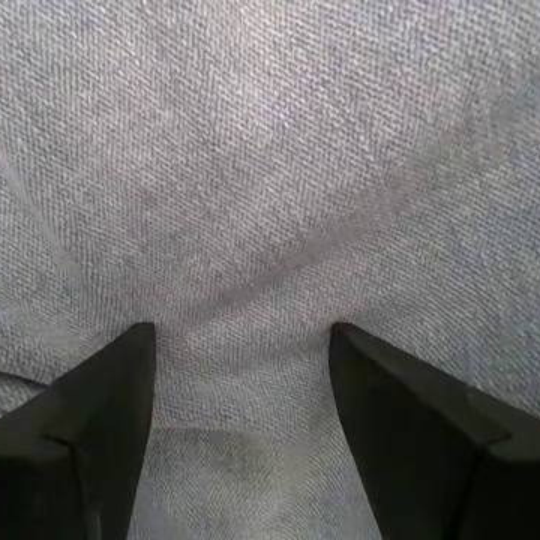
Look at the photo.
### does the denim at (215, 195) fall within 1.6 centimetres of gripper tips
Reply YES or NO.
NO

